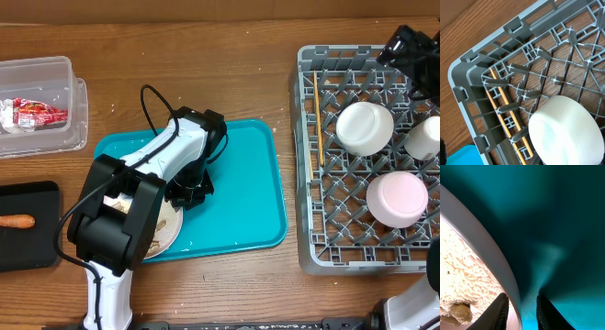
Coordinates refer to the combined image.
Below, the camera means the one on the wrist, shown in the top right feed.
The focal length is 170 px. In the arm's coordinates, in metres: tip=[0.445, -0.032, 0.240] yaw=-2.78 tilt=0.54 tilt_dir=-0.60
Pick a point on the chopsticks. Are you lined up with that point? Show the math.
Chopsticks: pixel (518, 126)
Going straight down, the gripper lands at: (557, 113)
Gap right in the image ≈ -0.090 m
Gap up in the image ≈ -0.044 m
Image right, in the arm's axes = (cos(yaw), sin(yaw)) = (cos(-2.78), sin(-2.78)) = (-0.935, -0.354)
Image up, in the arm's axes = (-sin(yaw), cos(yaw)) = (0.354, -0.935)
Move = gap right * image right + gap up * image up = -0.090 * (-0.935, -0.354) + (-0.044) * (0.354, -0.935) = (0.069, 0.073) m
New position = tip + move = (0.445, -0.032) + (0.069, 0.073) = (0.514, 0.041) m
Length of the move = sqrt(0.069^2 + 0.073^2) = 0.100 m
Lined up (within 0.02 m)? 0.100 >= 0.02, so no
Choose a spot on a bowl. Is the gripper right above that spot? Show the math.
Bowl: pixel (564, 135)
Going straight down, the gripper lands at: (557, 113)
Gap right in the image ≈ 0.010 m
Gap up in the image ≈ -0.025 m
Image right, in the arm's axes = (cos(yaw), sin(yaw)) = (cos(-2.78), sin(-2.78)) = (-0.935, -0.354)
Image up, in the arm's axes = (-sin(yaw), cos(yaw)) = (0.354, -0.935)
Move = gap right * image right + gap up * image up = 0.010 * (-0.935, -0.354) + (-0.025) * (0.354, -0.935) = (-0.018, 0.020) m
New position = tip + move = (0.445, -0.032) + (-0.018, 0.020) = (0.427, -0.012) m
Length of the move = sqrt((-0.018)^2 + 0.020^2) = 0.027 m
Lined up (within 0.02 m)? 0.027 >= 0.02, so no
